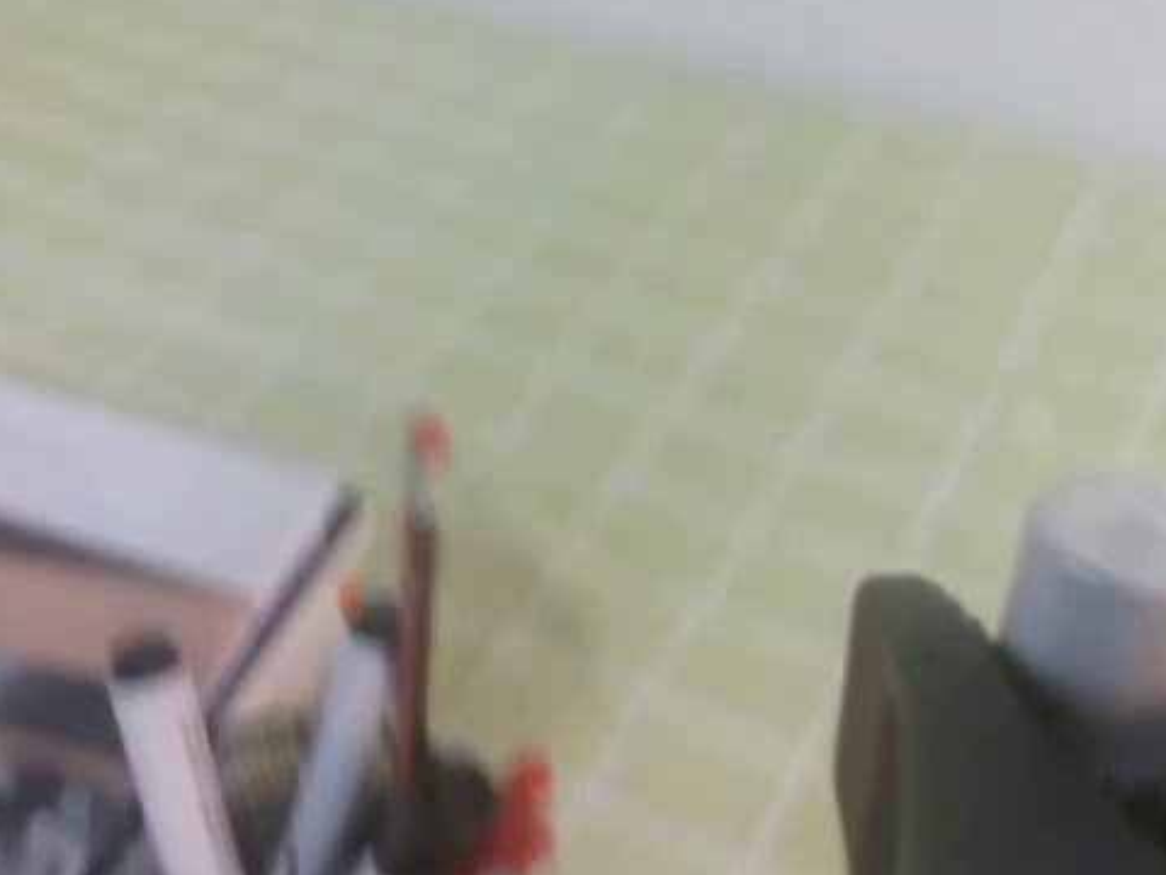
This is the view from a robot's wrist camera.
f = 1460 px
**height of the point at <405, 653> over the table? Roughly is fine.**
12 centimeters

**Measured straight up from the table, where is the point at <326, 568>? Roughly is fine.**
6 centimeters

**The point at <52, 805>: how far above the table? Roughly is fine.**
7 centimeters

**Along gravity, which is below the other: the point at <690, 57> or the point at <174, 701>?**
the point at <690, 57>

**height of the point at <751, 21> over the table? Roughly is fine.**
2 centimeters

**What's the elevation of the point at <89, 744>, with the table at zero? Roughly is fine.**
7 centimeters

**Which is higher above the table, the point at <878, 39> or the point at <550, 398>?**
the point at <878, 39>

